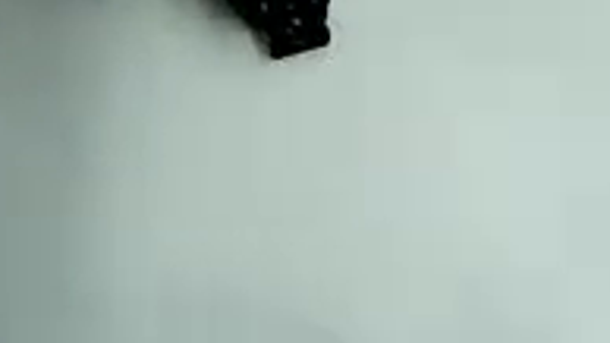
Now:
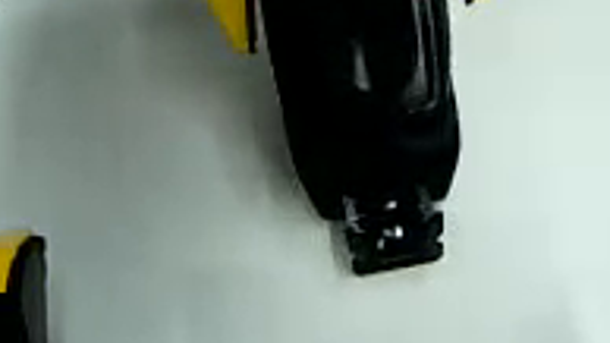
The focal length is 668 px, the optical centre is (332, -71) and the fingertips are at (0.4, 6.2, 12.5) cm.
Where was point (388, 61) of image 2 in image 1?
out of view
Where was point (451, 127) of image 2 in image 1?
out of view
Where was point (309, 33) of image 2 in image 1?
out of view
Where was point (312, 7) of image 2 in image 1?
out of view
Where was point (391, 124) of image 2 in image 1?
out of view
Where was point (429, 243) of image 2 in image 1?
[320, 29]
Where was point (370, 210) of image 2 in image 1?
[278, 9]
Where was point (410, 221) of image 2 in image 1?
[306, 13]
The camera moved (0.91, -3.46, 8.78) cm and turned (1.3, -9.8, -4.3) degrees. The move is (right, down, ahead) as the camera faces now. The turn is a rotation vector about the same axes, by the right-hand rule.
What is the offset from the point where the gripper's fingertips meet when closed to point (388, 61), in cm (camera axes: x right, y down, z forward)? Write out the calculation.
Match in image 1: out of view, so can't triangulate
Depth ≈ 14.8 cm
Right of the camera = (x − centre x) × depth ÷ focal length = (388 − 332) × 14.8 ÷ 668 = 1.2 cm
Down from the camera = (y − centre y) × depth ÷ focal length = (61 − (-71)) × 14.8 ÷ 668 = 2.9 cm
Offset = (right, down, depth) − fingertips = (1.2, 2.9, 14.8) − (0.4, 6.2, 12.5) = (0.8, -3.3, 2.3) cm
Is that point where the fingertips would close? no
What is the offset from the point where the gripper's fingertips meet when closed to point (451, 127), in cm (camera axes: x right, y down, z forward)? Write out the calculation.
Match in image 1: out of view, so can't triangulate
Depth ≈ 15.8 cm
Right of the camera ≈ 2.9 cm
Down from the camera ≈ 4.9 cm
Offset = (right, down, depth) − fingertips = (2.9, 4.9, 15.8) − (0.4, 6.2, 12.5) = (2.5, -1.3, 3.3) cm
Is that point where the fingertips would close? no
